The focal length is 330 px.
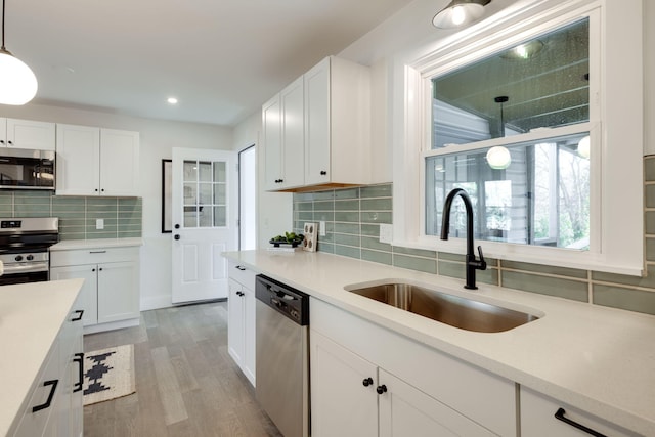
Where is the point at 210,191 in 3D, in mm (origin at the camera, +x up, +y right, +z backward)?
(355, -1565, -4352)

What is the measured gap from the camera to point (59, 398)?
43.1 inches

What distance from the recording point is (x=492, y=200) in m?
1.58

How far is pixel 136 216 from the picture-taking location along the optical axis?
159 inches

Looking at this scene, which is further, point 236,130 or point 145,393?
point 236,130

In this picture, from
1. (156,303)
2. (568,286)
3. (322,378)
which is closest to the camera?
(568,286)

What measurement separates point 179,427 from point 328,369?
116 centimetres

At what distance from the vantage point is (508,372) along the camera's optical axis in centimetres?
72

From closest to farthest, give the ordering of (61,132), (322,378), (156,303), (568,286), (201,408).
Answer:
(568,286)
(322,378)
(201,408)
(61,132)
(156,303)

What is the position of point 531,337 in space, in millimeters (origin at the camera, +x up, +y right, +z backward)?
(-320, 550, -878)

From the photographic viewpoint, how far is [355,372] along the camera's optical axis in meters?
1.23

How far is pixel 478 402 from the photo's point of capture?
0.81 m

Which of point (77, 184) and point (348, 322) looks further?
point (77, 184)

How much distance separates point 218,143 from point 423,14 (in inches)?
137

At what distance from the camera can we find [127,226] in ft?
13.1

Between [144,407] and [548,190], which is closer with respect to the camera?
[548,190]

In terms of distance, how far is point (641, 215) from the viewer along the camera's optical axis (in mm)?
1034

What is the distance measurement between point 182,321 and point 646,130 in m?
4.00

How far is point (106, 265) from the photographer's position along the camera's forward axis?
132 inches

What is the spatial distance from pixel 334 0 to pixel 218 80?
150cm

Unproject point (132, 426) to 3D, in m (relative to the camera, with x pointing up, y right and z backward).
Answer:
(-1.23, -1.15, -1.92)

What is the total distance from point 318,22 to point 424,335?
6.37ft

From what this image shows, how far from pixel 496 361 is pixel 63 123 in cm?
460
